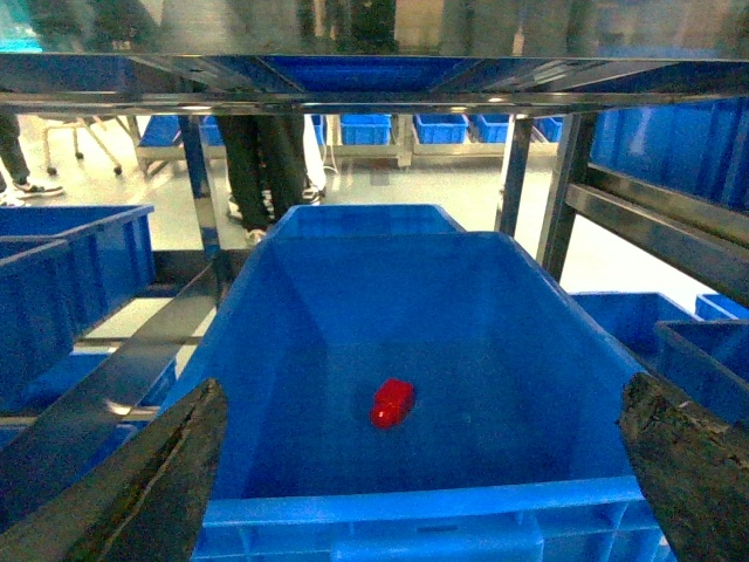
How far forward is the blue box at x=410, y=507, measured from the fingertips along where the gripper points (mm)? 69 millimetres
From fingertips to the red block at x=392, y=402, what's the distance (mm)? 440 millimetres
